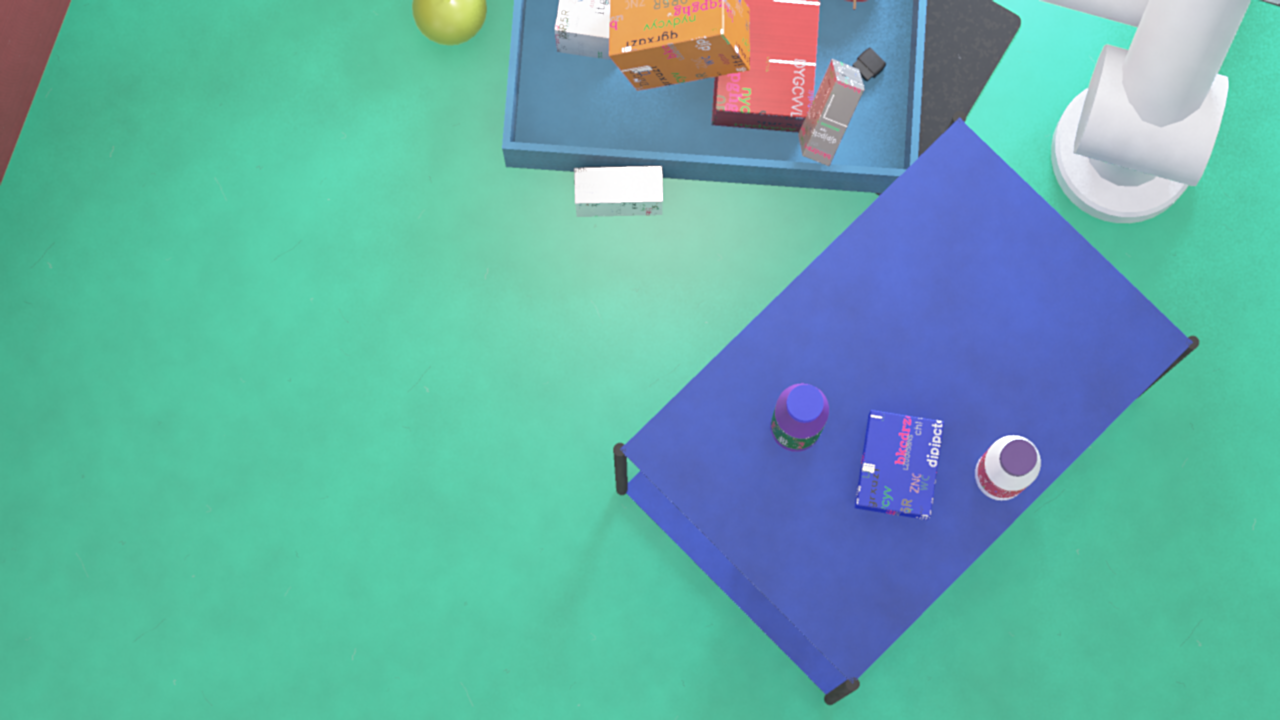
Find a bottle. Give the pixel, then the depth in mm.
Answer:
(799, 417), 2192 mm

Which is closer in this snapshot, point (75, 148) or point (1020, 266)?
point (1020, 266)

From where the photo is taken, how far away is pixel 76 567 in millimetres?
2588

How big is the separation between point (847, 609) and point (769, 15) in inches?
25.01

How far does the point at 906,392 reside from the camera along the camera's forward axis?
7.646 feet

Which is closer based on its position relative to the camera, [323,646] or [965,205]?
[965,205]

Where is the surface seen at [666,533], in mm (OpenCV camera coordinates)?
(26, 167, 2585)

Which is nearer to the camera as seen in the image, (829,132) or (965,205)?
(965,205)

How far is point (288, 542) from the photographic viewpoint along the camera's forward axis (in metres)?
2.593

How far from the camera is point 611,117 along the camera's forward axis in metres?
2.659

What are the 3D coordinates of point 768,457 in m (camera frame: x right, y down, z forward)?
(0.111, 0.084, 2.321)

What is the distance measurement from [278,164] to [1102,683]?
95.2 cm

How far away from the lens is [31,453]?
2607 millimetres

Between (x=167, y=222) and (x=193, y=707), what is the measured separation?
1.566 feet

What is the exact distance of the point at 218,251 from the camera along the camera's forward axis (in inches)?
104.01

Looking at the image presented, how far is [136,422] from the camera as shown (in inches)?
102.86

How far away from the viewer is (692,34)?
2.524 meters

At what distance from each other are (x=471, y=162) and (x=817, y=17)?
1.214ft
